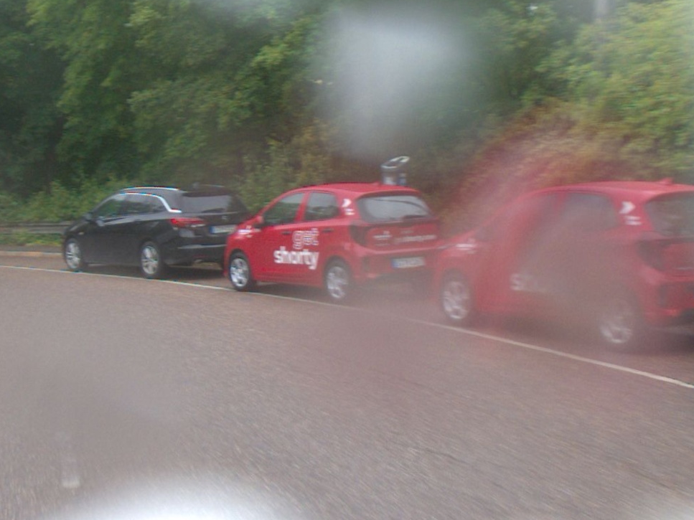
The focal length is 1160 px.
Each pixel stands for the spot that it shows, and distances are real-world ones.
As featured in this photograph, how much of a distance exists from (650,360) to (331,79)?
586 inches

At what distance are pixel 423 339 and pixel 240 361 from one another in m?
2.02

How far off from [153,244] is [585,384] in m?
11.5

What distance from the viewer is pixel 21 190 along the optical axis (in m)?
32.8

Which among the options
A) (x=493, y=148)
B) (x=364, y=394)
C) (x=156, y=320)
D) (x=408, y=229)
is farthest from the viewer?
(x=493, y=148)

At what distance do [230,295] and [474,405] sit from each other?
26.1 feet

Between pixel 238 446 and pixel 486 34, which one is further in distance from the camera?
pixel 486 34

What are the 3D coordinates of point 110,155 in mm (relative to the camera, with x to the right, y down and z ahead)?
(-6540, -2757, 31696)

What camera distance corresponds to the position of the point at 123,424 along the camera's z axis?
7.99 metres

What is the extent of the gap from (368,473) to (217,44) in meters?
18.9

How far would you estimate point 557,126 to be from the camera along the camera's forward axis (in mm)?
17986

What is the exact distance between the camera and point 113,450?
23.5 feet

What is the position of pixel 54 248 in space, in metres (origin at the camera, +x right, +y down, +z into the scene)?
(-6.70, -0.25, 26.29)

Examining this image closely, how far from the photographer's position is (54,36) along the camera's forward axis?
28.3 meters

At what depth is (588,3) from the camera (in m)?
20.7

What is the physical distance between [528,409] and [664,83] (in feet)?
25.0

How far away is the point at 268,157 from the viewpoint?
27456mm

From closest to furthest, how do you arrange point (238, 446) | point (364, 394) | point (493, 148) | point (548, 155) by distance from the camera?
point (238, 446) < point (364, 394) < point (548, 155) < point (493, 148)

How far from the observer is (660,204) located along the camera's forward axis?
10.6 meters

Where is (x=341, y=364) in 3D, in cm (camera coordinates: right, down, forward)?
(-5, 87, 1022)

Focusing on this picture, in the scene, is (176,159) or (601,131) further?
(176,159)

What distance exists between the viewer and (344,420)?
8.03 m

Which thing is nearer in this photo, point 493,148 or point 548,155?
point 548,155
